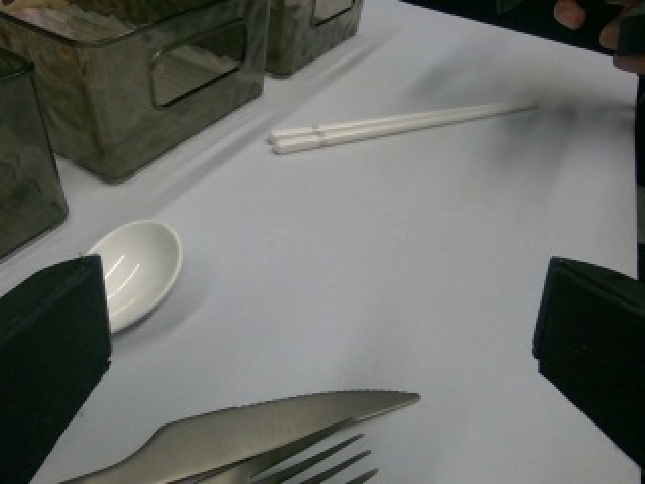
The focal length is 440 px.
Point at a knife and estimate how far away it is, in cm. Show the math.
Location: (202, 442)
Edge pixels: (234, 408), (249, 456)
Apparent span = √((249 − 234)² + (456 − 408)²) = 50 px
Real span ≈ 1.7 cm
Distance from the camera = focal length × real span / apparent span = 440 × 1.7 / 50 = 15.0 cm
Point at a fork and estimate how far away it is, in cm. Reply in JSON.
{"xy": [263, 462], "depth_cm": 14.8}
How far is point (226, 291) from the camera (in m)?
0.199
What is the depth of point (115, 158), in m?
0.231
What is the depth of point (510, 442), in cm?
16.4
